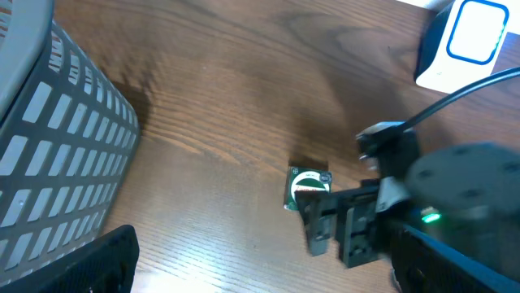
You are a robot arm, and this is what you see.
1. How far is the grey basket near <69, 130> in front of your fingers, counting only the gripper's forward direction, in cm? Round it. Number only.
12
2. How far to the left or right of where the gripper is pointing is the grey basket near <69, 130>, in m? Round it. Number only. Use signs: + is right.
-0.15
